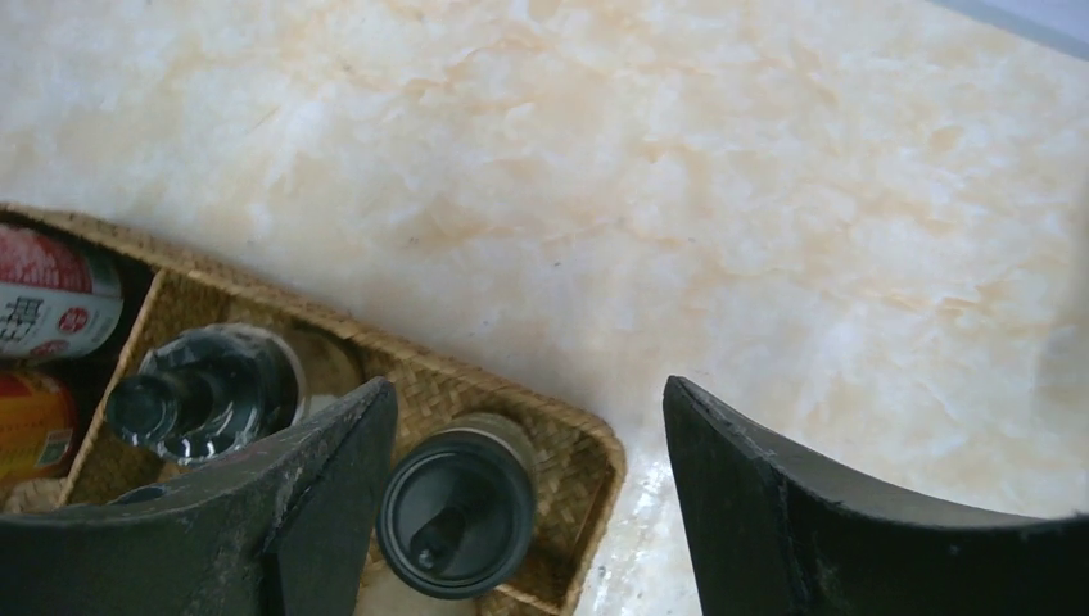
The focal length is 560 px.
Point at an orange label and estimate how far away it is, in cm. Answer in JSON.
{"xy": [35, 401], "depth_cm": 26.5}
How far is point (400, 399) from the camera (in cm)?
32.8
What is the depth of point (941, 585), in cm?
5.2
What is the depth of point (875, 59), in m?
0.343
